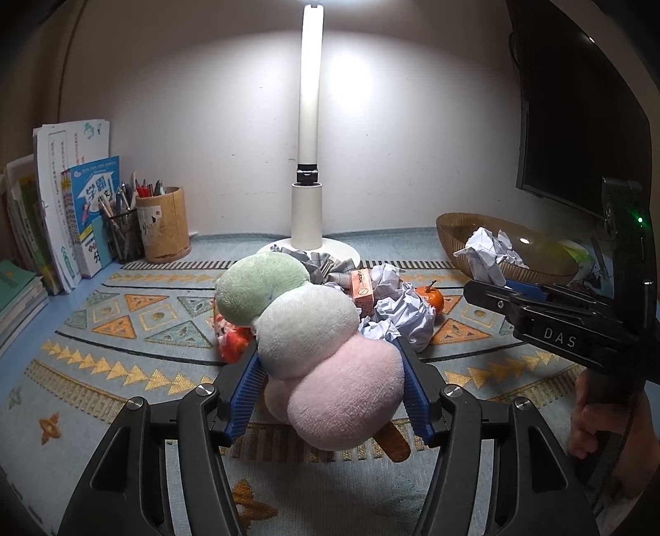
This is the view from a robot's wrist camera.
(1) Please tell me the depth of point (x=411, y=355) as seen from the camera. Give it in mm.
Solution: About 103 millimeters
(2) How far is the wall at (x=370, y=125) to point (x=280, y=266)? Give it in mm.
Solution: About 367 millimeters
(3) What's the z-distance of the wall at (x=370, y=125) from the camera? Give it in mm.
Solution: About 378 millimeters
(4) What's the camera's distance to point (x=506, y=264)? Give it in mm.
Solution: About 251 millimeters
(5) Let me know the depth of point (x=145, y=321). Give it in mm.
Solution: About 241 millimeters
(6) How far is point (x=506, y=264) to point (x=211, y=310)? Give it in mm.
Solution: About 353 millimeters
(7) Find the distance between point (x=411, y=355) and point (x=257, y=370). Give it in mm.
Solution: About 67 millimeters
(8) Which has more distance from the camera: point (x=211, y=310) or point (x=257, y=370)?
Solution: Point (x=211, y=310)
